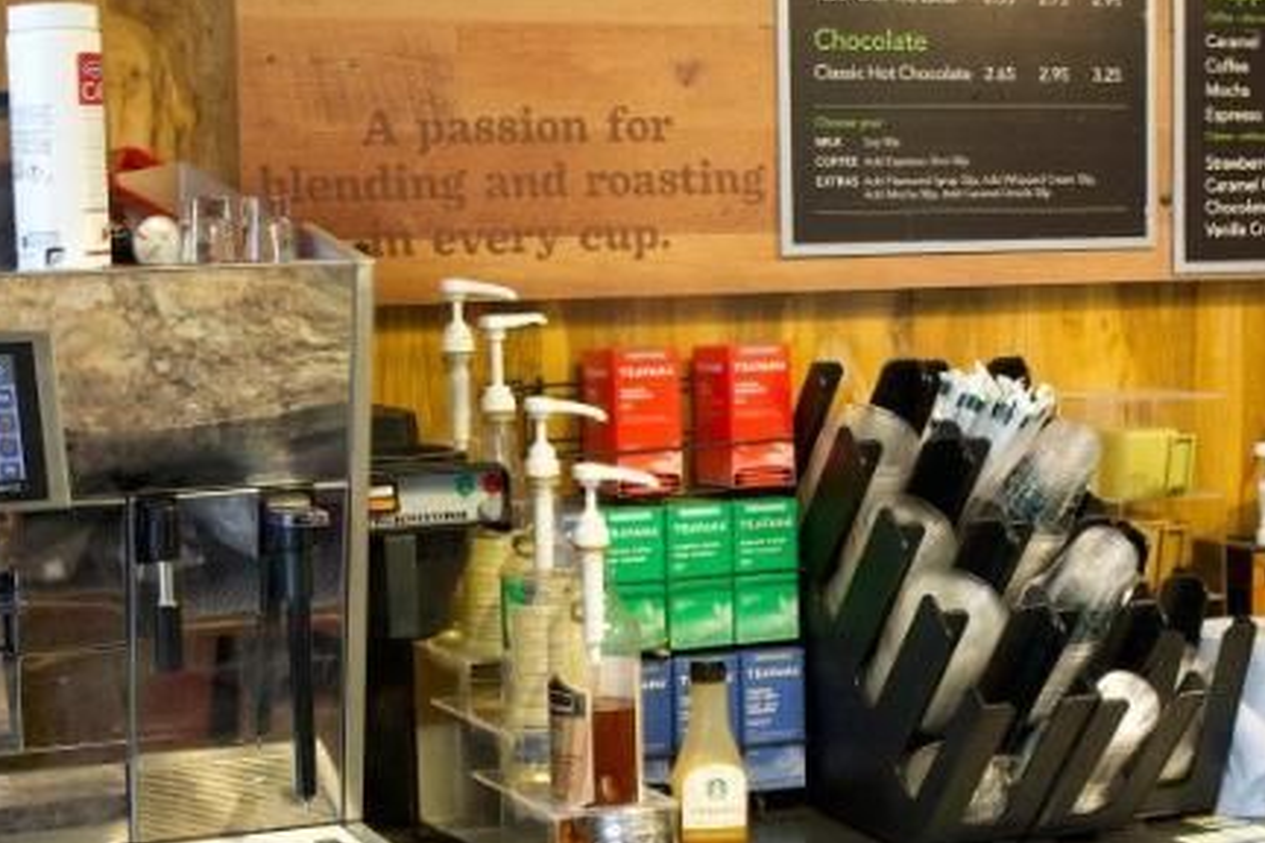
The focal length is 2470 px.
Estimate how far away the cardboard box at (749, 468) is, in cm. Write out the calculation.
Edges: (687, 467), (799, 464)
Actual span ≈ 12.5 cm
Span in pixels = √((799 − 687)² + (467 − 464)²) = 112 px
Depth = focal length × actual span ÷ span in pixels = 2470 × 12.5 ÷ 112 = 275.7 cm
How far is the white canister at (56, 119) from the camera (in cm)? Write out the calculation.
Edges: (50, 0), (65, 270)
Actual span ≈ 22.9 cm
Span in pixels = √((65 − 50)² + (270 − 0)²) = 270 px
Depth = focal length × actual span ÷ span in pixels = 2470 × 22.9 ÷ 270 = 209.5 cm
